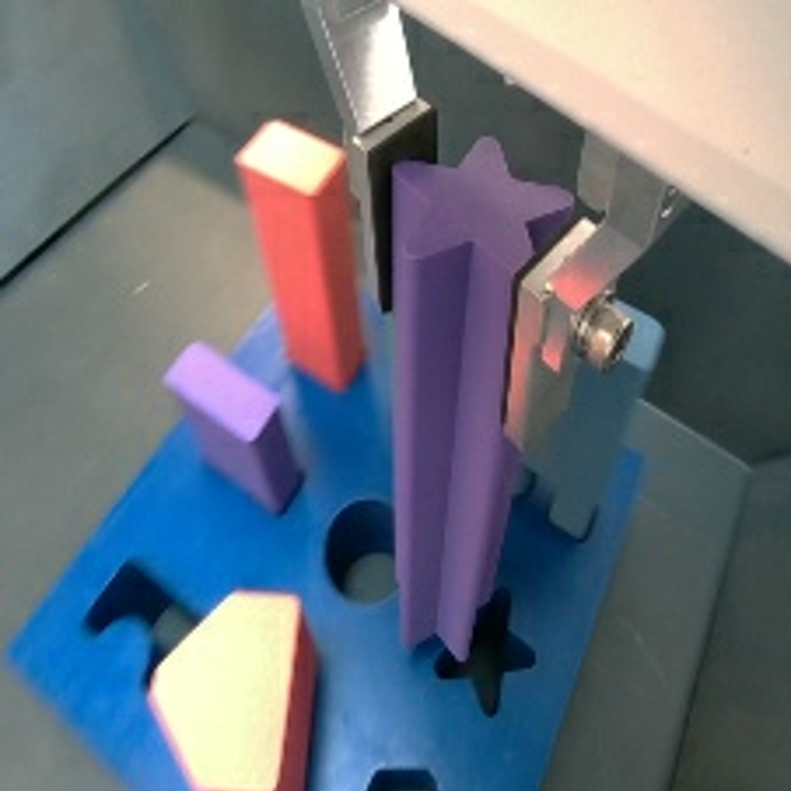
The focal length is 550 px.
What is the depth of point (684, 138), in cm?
6.8
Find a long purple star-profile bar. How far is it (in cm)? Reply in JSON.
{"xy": [463, 239], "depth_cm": 11.9}
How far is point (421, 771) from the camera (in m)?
0.234
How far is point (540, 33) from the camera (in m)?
0.077
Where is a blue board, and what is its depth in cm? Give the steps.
Position in the image: (379, 705)
Endpoints: (115, 508), (556, 738)
Span in the image = √((556 - 115)² + (738 - 508)²) = 497 px
Actual span ≈ 23.1 cm
Depth = focal length × actual span / span in the image = 550 × 23.1 / 497 = 25.6 cm
